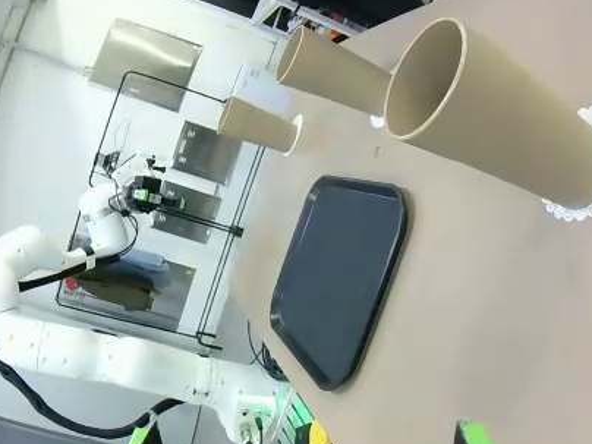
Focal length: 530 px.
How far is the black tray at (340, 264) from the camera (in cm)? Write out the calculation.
True span ≈ 26.2 cm
Opposite edges: (305, 369), (367, 182)
Span in the image = √((367 - 305)² + (369 - 182)²) = 197 px
Depth = focal length × true span / span in the image = 530 × 26.2 / 197 = 70.5 cm
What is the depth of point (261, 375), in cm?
115.0
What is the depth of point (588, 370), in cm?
32.0
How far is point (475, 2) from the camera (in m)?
0.554
